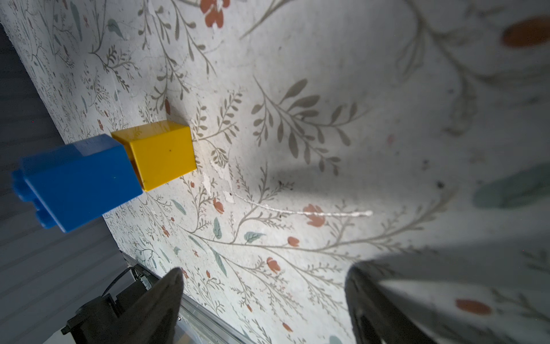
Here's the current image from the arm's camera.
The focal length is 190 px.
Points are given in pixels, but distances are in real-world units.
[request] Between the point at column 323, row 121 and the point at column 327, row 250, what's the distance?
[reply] About 0.061m
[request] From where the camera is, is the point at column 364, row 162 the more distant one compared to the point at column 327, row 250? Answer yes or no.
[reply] No
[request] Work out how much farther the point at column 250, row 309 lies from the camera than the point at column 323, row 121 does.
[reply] About 0.103m
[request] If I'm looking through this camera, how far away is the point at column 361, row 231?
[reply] About 0.084m
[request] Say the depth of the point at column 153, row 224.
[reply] About 0.282m
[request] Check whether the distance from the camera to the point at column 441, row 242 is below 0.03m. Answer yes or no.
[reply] No
